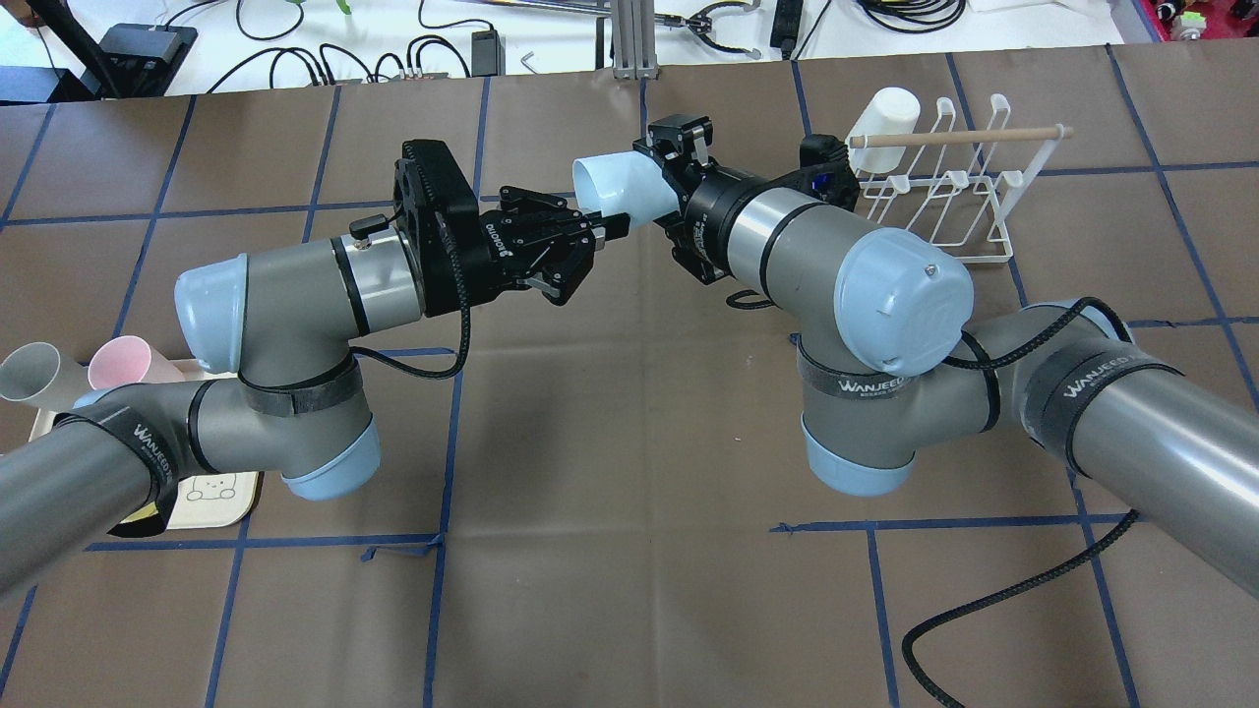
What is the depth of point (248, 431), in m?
0.51
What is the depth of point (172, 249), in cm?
99.1
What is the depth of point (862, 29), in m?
1.20
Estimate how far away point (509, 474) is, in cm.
82.6
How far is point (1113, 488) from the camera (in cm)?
38.4
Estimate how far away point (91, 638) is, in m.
0.78
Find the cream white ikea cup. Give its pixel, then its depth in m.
(892, 110), 0.817 m
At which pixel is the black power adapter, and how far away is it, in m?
(786, 20), 1.188 m
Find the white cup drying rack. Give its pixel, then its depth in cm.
(993, 208), 92.5 cm
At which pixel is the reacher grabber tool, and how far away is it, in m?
(698, 20), 1.217 m
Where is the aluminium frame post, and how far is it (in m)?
(635, 59), 1.036 m
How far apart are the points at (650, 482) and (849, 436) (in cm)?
38.9
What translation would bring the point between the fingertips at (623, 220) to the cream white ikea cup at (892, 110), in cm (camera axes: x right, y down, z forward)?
31.7, -17.4, 22.3
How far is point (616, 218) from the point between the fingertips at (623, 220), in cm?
1.6
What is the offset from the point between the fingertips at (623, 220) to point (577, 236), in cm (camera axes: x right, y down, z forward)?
-3.7, 1.9, -3.2
